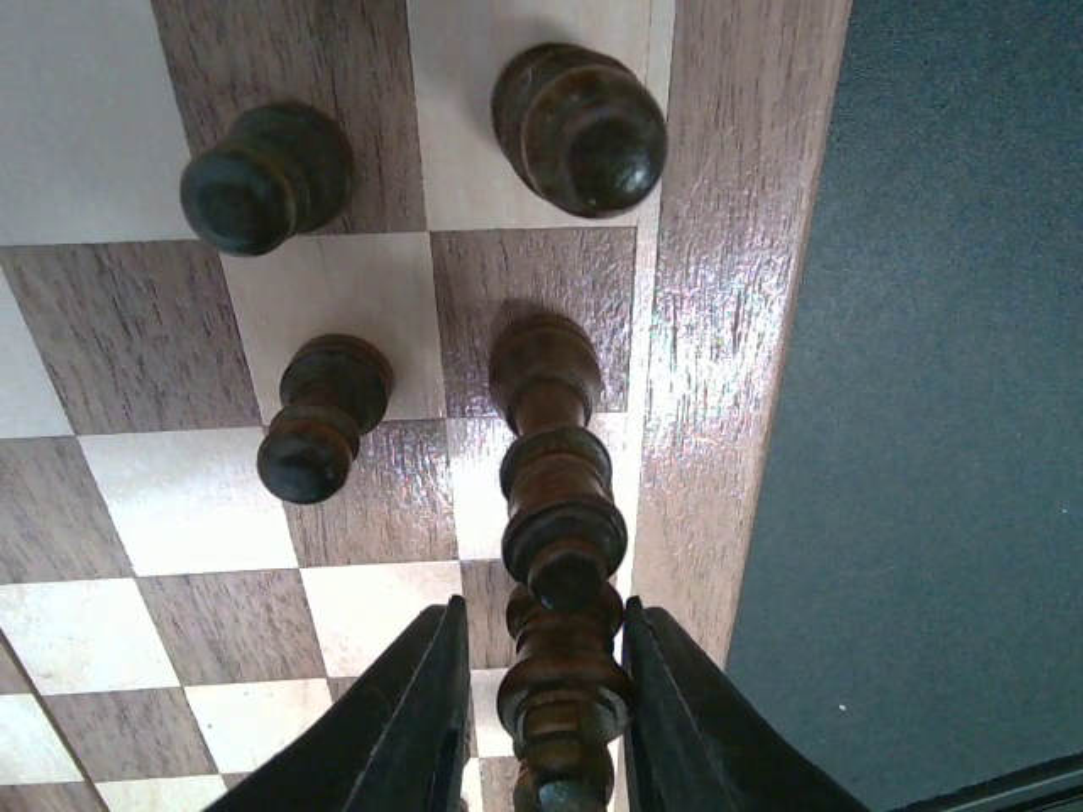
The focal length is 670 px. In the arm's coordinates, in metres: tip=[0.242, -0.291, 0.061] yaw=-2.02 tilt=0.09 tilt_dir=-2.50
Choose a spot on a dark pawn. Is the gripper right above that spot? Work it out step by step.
Dark pawn: pixel (581, 131)
Spot straight below the gripper: (549, 640)
Error right in the image ≈ 0.001 m
Error up in the image ≈ 0.068 m
Image right, in the arm's axes = (cos(yaw), sin(yaw)) = (cos(-2.02), sin(-2.02)) = (-0.434, -0.901)
Image up, in the arm's axes = (-sin(yaw), cos(yaw)) = (0.901, -0.434)
Move = error right × image right + error up × image up = 0.001 × (-0.434, -0.901) + 0.068 × (0.901, -0.434) = (0.061, -0.030) m
Target = tip + move = (0.242, -0.291) + (0.061, -0.030) = (0.303, -0.321) m
Length of the move = √(0.061² + (-0.030)²) = 0.068 m
Lined up (within 0.02 m)? 0.068 ≥ 0.02, so no
